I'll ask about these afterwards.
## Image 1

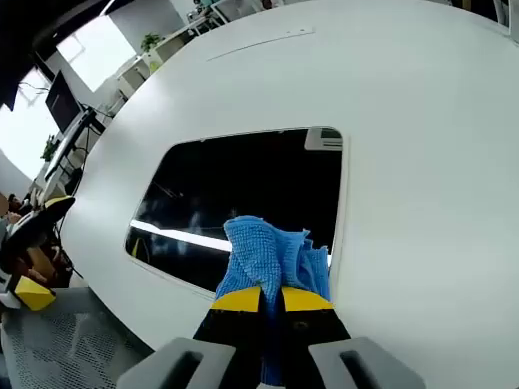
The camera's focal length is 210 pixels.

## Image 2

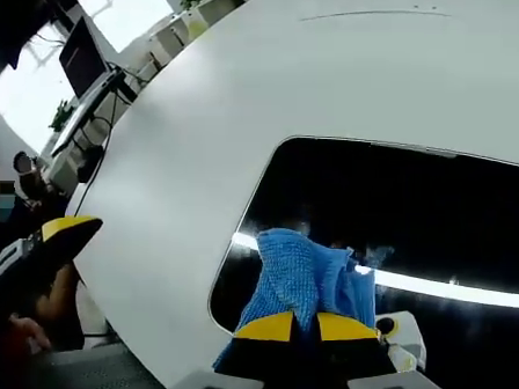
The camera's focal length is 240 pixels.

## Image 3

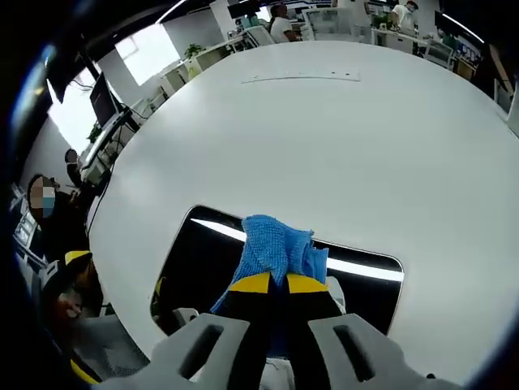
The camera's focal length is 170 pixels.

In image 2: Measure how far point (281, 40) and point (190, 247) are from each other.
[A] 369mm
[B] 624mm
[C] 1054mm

A

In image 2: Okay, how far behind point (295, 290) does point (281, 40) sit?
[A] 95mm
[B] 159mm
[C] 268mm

C

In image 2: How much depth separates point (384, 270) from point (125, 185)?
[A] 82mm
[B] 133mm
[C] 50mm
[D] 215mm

D

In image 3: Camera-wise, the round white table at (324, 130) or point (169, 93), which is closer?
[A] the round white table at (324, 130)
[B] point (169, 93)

A

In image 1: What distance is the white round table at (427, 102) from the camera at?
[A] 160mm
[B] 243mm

A

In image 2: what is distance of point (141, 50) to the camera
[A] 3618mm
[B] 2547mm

A

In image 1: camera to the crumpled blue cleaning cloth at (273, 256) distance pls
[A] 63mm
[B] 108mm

B

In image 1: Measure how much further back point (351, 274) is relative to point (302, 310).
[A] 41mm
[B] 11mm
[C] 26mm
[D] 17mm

A

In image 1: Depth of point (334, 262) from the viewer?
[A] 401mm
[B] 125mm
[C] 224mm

B

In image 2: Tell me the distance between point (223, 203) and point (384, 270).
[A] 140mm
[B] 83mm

A

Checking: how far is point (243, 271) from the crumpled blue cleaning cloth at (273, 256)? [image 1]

19mm.

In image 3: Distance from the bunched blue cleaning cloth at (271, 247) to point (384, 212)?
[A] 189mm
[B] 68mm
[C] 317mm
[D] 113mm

D

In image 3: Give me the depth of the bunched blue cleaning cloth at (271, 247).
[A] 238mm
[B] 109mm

B

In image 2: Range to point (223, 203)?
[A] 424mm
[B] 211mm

B

